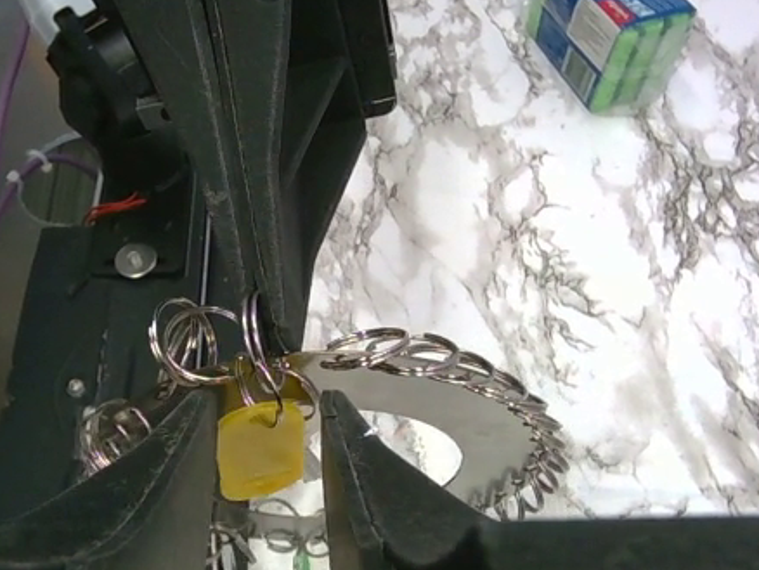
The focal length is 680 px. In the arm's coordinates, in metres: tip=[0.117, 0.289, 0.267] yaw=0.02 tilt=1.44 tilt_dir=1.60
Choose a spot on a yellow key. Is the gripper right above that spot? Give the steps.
Yellow key: pixel (260, 456)
Spot straight below the gripper: (271, 434)
Gap right in the picture ≈ -0.003 m
Gap up in the picture ≈ -0.001 m
Picture right, in the arm's axes = (cos(yaw), sin(yaw)) = (cos(0.02), sin(0.02)) = (1.000, 0.020)
Picture up, in the arm's axes = (-sin(yaw), cos(yaw)) = (-0.020, 1.000)
Move = gap right × picture right + gap up × picture up = -0.003 × (1.000, 0.020) + (-0.001) × (-0.020, 1.000) = (-0.003, -0.001) m
Target = tip + move = (0.117, 0.289) + (-0.003, -0.001) = (0.114, 0.288) m
Distance to move = √((-0.003)² + (-0.001)²) = 0.003 m
Lined up (within 0.02 m)? 0.003 < 0.02, so yes
